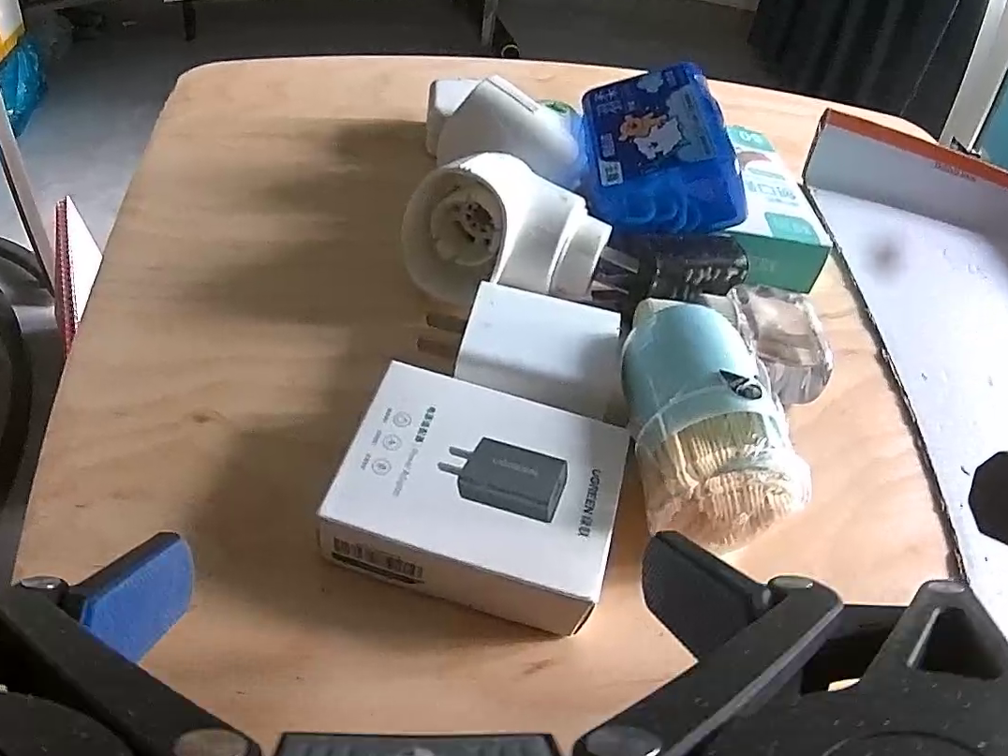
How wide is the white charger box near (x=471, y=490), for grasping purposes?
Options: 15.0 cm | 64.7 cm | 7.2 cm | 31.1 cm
7.2 cm
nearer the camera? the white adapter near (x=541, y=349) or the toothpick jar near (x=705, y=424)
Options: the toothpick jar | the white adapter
the toothpick jar
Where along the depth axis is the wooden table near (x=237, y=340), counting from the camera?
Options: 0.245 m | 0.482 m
0.245 m
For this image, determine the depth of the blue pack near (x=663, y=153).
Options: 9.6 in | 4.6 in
9.6 in
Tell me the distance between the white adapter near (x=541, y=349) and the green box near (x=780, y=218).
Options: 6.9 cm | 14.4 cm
14.4 cm
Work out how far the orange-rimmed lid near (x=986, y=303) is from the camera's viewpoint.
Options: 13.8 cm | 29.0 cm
29.0 cm
